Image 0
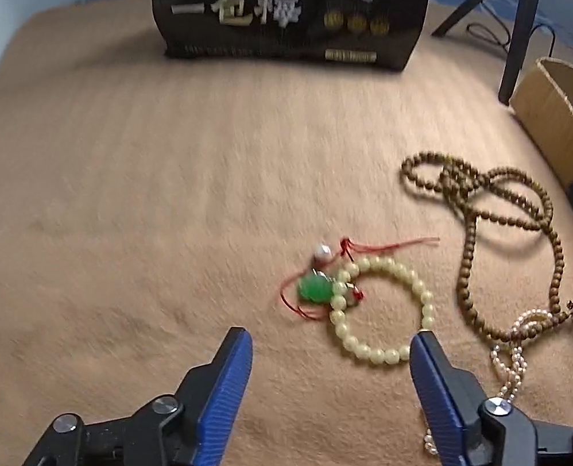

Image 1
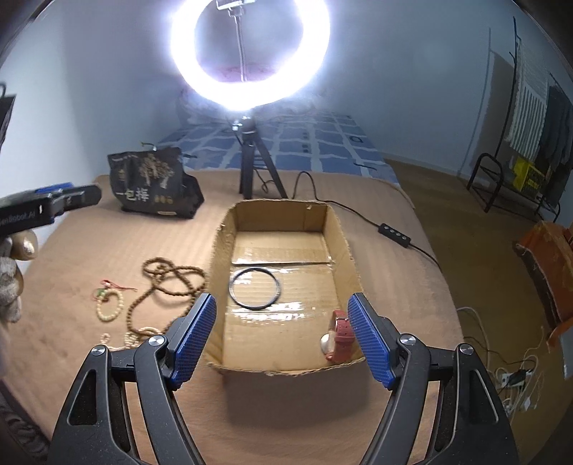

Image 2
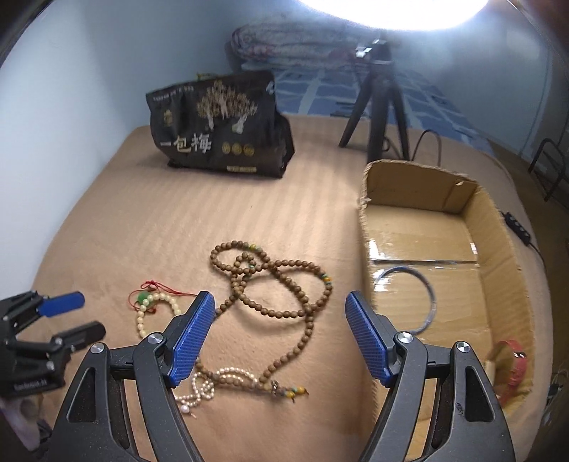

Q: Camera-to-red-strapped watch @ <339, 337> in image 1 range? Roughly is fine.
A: 20cm or so.
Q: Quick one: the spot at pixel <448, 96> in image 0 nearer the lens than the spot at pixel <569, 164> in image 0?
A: no
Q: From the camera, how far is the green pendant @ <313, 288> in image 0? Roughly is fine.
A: 18cm.
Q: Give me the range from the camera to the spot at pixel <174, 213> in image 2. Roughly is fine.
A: Around 28cm.
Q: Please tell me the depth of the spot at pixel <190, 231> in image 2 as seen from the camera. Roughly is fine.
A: 26cm.
